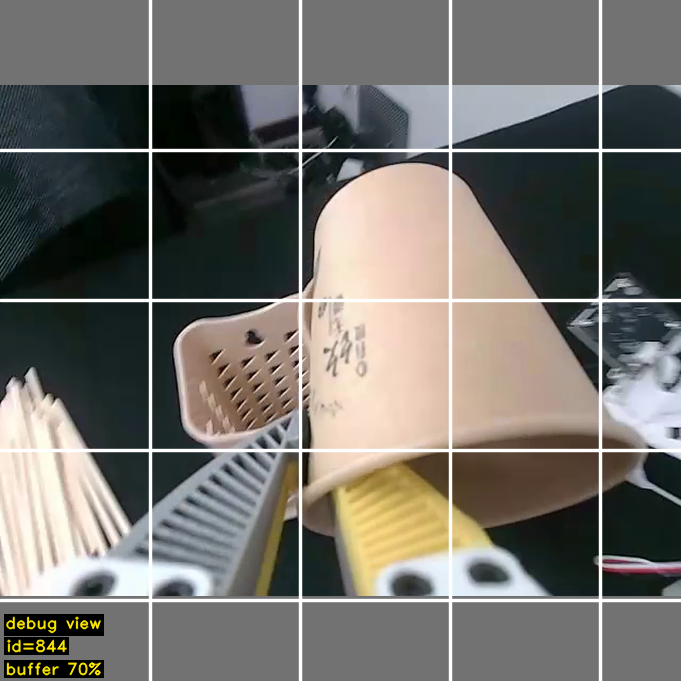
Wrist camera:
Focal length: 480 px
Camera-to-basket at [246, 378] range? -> About 32.6cm.
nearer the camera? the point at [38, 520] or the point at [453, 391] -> The closer one is the point at [453, 391].
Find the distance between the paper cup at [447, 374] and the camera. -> Maybe 9.4cm.
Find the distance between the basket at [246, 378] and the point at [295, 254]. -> My estimate is 20.6cm.
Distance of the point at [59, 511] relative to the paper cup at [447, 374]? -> Best guess: 37.4cm.
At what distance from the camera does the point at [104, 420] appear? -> 40.5cm.
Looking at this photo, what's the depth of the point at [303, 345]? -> It's about 32.1cm away.
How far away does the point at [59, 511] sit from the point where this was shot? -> The camera is 36.4cm from the point at [59, 511].
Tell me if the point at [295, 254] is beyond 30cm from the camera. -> Yes.
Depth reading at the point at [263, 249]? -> 50.4cm.
